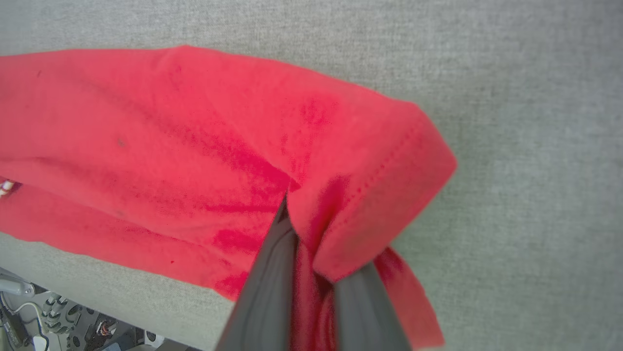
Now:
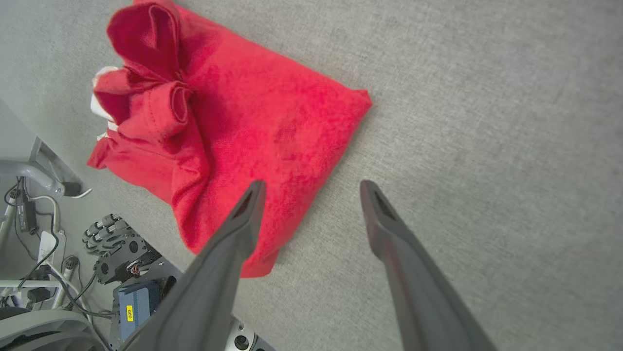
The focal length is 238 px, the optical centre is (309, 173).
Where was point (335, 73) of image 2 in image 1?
[52, 44]
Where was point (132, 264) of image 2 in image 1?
[99, 327]
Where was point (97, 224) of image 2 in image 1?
[48, 301]
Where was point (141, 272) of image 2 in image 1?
[111, 331]
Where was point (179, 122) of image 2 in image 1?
moved
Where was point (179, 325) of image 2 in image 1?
on the gripper
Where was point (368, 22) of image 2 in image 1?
out of view
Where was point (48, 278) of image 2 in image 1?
out of view
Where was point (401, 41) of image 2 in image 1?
out of view
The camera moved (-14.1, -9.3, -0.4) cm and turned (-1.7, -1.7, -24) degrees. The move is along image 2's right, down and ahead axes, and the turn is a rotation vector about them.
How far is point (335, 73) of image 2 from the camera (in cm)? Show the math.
Match in image 1: (52, 44)
Lens distortion: too large to triangulate
Depth: about 16.2 cm
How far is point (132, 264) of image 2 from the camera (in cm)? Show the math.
Match in image 1: (99, 327)
Lens distortion: too large to triangulate
Depth: about 50.7 cm
